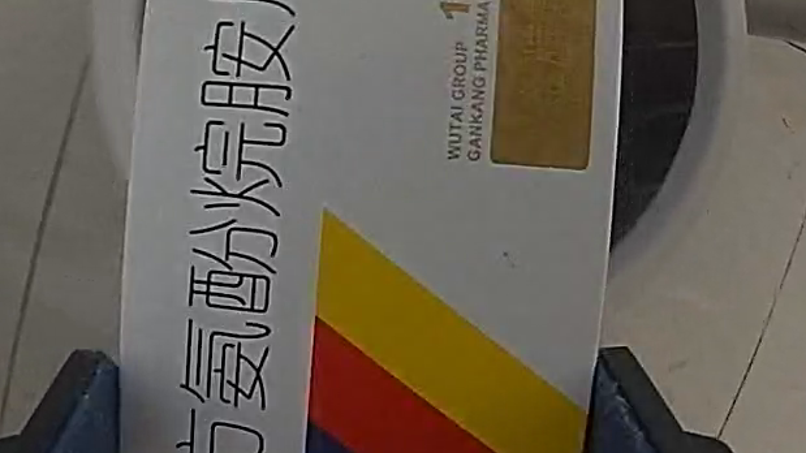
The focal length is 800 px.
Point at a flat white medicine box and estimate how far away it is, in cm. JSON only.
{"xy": [382, 228], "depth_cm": 10.7}
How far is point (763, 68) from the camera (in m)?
0.580
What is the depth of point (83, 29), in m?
0.507
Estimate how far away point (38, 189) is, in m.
0.517
